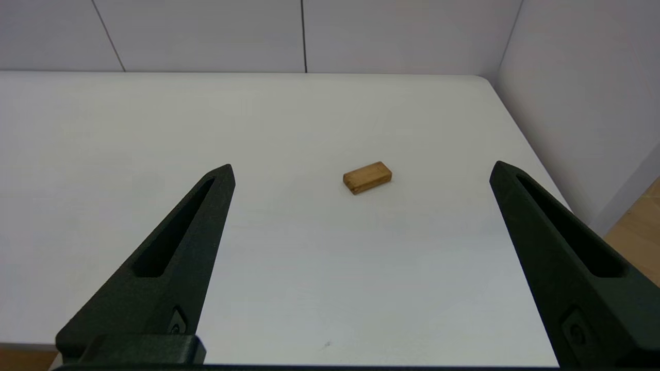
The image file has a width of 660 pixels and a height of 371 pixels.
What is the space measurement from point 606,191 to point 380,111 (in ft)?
1.135

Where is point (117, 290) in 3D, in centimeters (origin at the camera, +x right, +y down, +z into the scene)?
(-4.7, 2.3, 7.2)

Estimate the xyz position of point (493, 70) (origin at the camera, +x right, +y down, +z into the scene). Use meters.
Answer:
(0.343, -0.248, 0.698)

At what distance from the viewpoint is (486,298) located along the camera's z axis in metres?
0.328

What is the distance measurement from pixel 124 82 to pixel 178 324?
2.582 feet

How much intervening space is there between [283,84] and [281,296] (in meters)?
0.479

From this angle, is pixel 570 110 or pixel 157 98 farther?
pixel 157 98

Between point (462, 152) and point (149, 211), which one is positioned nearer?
point (149, 211)

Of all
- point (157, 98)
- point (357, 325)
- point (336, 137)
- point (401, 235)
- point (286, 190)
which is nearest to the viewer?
point (357, 325)

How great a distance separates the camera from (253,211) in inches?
16.47

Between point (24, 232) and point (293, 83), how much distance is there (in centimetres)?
48.9

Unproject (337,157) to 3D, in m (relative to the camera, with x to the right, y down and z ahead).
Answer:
(0.011, -0.044, 0.499)

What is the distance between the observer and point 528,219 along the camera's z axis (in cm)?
9.8

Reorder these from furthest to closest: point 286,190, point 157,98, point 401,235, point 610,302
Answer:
point 157,98, point 286,190, point 401,235, point 610,302

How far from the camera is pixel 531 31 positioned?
0.585 m

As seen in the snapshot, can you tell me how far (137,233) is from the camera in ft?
1.296

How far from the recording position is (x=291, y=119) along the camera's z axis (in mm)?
581

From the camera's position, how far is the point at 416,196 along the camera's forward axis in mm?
435

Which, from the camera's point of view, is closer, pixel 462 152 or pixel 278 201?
pixel 278 201

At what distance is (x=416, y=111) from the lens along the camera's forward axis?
0.597 metres

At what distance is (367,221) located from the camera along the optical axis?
0.404m

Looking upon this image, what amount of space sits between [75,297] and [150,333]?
1.171 feet

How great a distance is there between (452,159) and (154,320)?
48.0 centimetres
